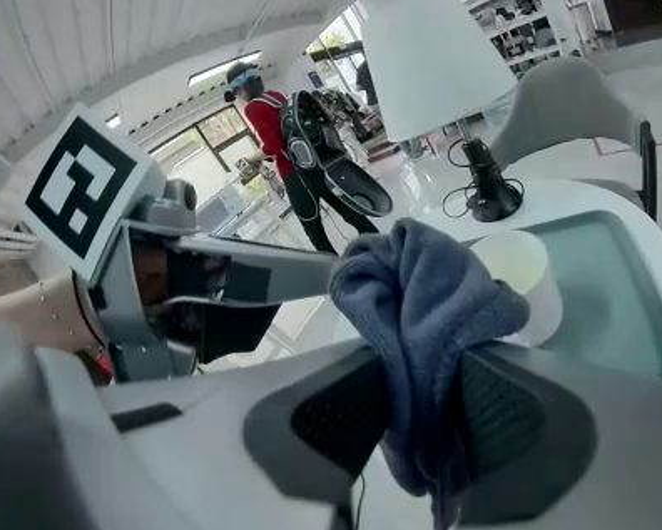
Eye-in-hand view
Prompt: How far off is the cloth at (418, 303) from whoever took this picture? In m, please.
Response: Around 0.10 m.

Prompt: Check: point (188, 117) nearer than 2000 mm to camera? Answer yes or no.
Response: no

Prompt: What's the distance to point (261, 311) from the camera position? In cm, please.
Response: It's about 18 cm away.

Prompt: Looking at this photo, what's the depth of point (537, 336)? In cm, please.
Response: Roughly 18 cm from the viewpoint.

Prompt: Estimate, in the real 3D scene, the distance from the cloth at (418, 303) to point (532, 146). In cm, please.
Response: ~86 cm

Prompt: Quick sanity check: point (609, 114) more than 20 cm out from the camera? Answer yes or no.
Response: yes

